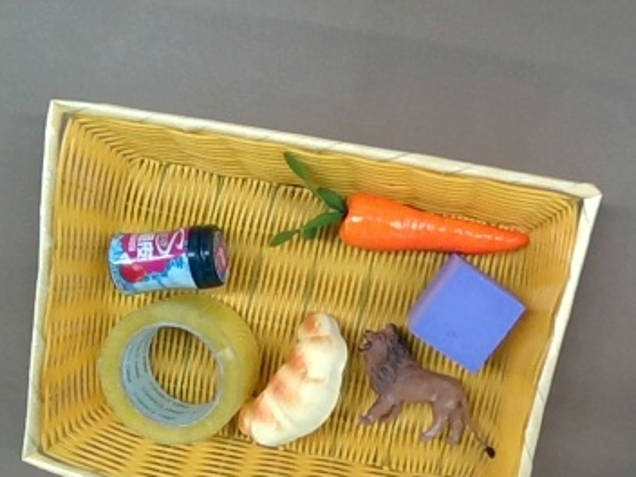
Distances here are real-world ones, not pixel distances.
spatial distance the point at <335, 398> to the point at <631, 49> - 34.6 cm
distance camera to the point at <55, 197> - 53.5 cm
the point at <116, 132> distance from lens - 53.9 cm
